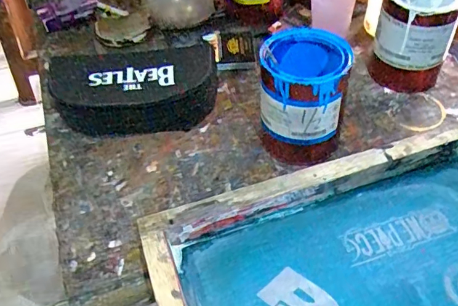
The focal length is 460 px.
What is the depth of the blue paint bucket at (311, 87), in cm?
58.7
